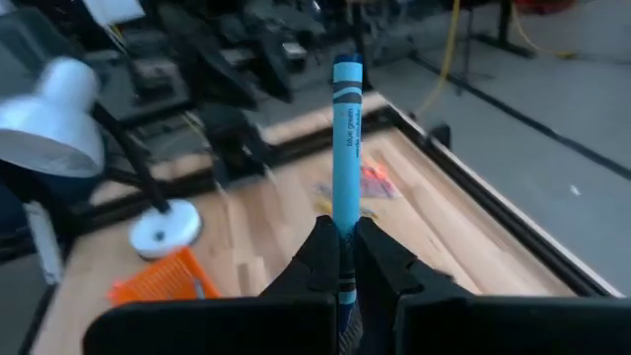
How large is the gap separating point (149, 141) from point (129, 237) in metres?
2.45

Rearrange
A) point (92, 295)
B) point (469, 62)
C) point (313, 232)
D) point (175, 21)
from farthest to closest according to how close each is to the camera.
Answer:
1. point (469, 62)
2. point (92, 295)
3. point (175, 21)
4. point (313, 232)

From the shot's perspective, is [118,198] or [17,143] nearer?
[17,143]

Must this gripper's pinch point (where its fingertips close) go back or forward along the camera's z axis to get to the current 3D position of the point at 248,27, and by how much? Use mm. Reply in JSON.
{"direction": "forward", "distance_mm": 205}

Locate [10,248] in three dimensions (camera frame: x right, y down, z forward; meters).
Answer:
(-0.625, 0.144, 0.634)

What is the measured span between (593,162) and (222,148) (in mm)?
1940

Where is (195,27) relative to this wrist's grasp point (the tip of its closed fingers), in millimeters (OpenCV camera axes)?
(-128, -158, 186)

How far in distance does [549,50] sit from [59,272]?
349.8 cm

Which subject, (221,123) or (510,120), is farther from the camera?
(510,120)

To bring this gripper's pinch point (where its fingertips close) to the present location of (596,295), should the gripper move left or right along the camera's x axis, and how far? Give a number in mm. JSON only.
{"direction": "right", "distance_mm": 315}

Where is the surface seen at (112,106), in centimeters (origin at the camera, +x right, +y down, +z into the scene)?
(-66.5, -22.6, 100.7)

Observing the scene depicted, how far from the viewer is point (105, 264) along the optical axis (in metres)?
0.57

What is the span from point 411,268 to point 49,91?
0.51 metres

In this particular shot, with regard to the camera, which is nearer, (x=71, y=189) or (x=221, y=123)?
(x=221, y=123)

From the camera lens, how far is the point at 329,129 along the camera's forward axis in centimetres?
76.0

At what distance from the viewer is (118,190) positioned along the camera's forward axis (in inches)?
28.99

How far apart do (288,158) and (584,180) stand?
1.66 m

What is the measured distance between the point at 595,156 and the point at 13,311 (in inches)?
92.28

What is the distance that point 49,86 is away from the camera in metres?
0.41

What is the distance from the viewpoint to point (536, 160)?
176.2 cm

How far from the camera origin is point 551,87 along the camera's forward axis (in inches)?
90.04

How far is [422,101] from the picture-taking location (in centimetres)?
248.3

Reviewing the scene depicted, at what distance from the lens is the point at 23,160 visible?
1.406 ft

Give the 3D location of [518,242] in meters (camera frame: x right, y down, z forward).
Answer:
(0.285, 0.095, 0.460)

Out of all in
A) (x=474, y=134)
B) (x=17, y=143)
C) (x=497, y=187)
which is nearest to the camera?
(x=17, y=143)

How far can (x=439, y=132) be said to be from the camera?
2.120 feet

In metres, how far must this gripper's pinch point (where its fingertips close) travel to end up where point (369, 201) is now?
0.47
